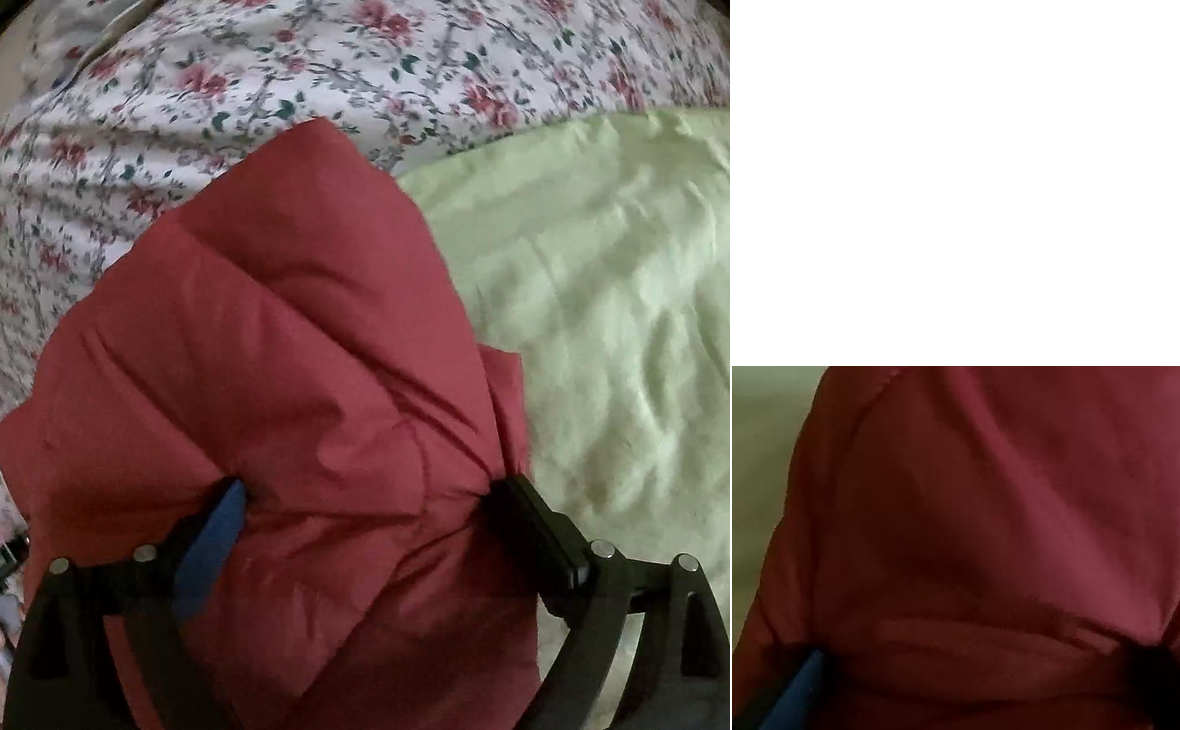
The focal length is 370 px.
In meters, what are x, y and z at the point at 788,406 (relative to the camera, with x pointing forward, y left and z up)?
(0.208, 0.109, 0.090)

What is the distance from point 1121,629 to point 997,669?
0.035 metres

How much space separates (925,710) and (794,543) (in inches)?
2.38

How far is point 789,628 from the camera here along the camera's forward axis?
0.329 feet

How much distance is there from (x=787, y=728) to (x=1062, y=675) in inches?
2.84

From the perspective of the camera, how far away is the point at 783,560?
0.102m

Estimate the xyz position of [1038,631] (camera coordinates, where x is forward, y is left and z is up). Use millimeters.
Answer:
(87, -20, -20)

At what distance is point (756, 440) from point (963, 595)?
7.23 inches

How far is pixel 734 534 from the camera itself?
0.174 metres

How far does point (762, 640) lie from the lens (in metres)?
0.098

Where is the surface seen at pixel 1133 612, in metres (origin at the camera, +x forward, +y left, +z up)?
(0.090, -0.047, -0.018)

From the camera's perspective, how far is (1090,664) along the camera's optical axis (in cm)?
8.9

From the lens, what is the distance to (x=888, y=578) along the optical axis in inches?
3.68

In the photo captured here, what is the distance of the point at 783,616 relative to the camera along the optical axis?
0.100 m

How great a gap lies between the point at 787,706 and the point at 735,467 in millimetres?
167

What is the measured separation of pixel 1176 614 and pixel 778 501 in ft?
0.623

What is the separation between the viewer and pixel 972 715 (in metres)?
0.089

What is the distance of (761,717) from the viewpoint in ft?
0.233
